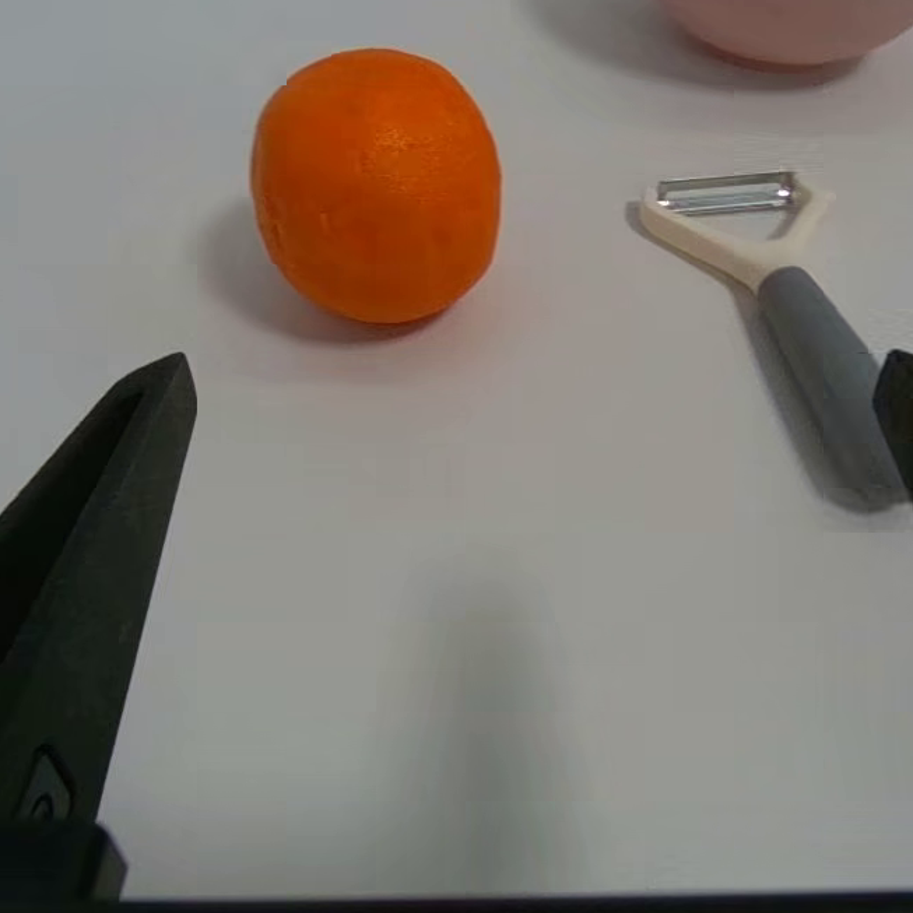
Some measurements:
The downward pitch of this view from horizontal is 53 degrees.
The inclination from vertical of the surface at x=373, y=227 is 17 degrees.
